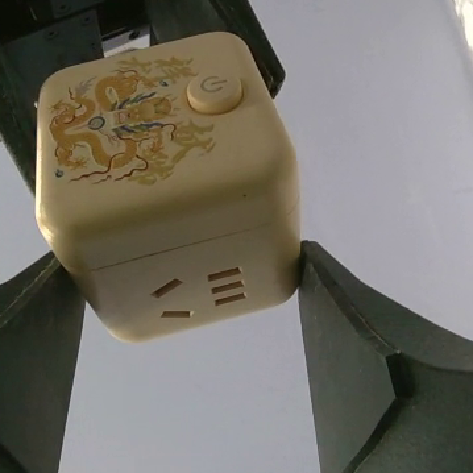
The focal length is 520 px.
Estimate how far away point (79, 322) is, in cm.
13.4
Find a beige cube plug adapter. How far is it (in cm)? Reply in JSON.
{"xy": [169, 185], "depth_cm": 10.4}
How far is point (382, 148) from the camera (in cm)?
66.6
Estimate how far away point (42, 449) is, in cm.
10.6
